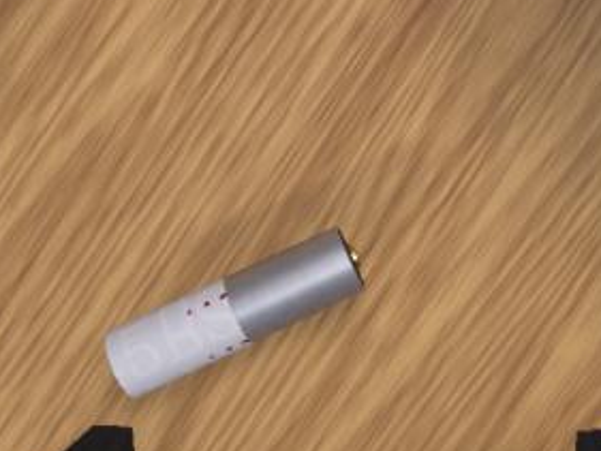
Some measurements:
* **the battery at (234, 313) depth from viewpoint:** 188mm.
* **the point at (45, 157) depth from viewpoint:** 197mm.
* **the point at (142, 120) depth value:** 195mm.
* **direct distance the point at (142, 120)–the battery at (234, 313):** 43mm.
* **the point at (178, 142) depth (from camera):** 196mm.
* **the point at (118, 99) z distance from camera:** 195mm.
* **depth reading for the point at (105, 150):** 197mm.
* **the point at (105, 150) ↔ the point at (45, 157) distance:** 12mm.
